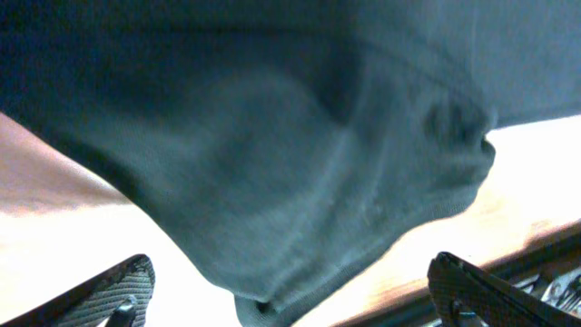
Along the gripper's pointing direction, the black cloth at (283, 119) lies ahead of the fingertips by 4 cm.
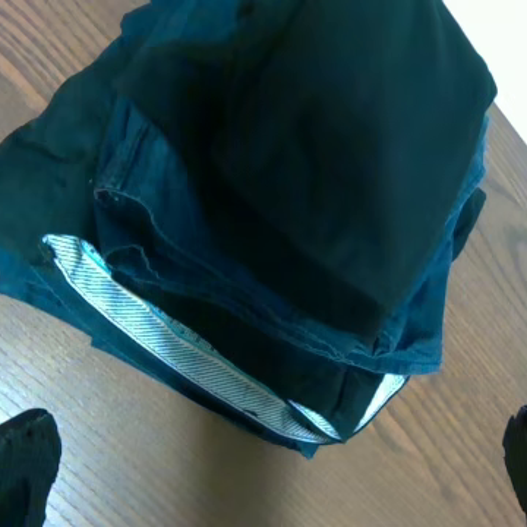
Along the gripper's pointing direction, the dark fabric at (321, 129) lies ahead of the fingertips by 18 cm.
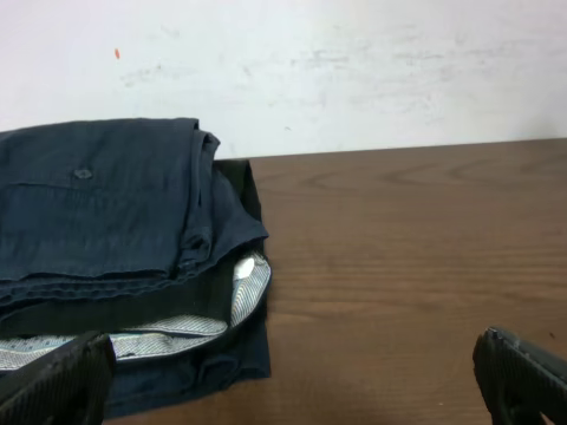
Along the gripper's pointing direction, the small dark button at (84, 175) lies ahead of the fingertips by 23 cm.
